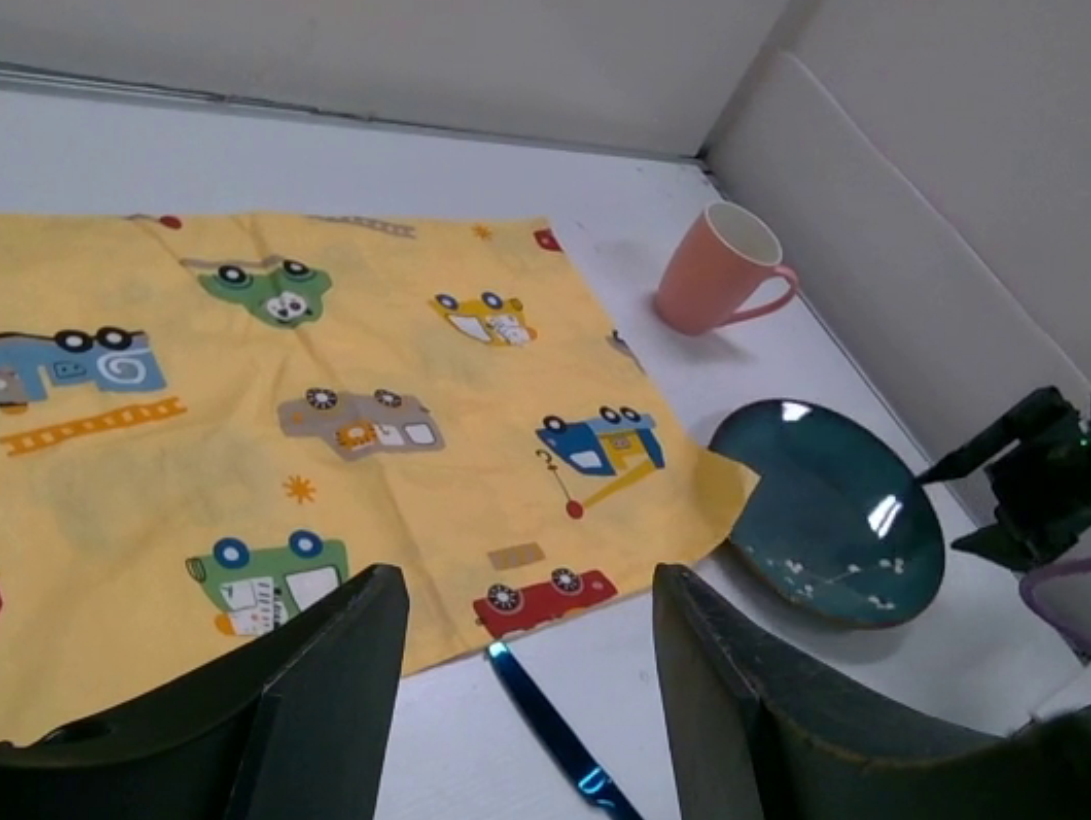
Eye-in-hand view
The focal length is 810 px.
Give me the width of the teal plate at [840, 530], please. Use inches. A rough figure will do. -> 8 in
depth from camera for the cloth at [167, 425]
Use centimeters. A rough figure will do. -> 46 cm
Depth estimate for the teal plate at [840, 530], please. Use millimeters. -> 669 mm
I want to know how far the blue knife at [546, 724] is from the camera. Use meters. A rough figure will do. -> 0.46 m
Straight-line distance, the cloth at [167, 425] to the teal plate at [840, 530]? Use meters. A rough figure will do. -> 0.51 m
